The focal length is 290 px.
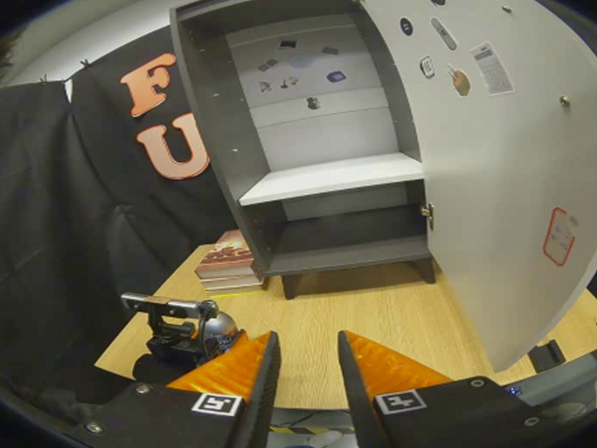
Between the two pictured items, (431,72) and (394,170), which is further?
(394,170)

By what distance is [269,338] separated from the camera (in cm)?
13.4

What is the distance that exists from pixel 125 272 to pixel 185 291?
619 millimetres

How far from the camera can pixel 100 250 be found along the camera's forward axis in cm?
108.7

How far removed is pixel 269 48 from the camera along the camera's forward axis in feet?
2.174

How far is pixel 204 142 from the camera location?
476 millimetres

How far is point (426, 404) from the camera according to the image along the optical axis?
0.198 feet

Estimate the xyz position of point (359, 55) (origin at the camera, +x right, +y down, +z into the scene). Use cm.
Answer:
(17.9, -57.8, 67.2)

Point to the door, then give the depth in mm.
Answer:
(510, 172), 193 mm

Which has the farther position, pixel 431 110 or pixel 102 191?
pixel 102 191

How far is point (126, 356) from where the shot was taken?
0.600m

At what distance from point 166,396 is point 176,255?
1238 mm

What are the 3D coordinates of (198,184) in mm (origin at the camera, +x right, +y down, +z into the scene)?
(-407, -186, 1067)

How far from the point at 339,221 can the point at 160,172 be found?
755mm

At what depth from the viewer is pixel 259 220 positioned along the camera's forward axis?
0.682 meters

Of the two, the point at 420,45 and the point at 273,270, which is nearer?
the point at 420,45

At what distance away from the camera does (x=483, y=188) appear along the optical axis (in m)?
0.258

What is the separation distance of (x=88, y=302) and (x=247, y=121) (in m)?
1.215
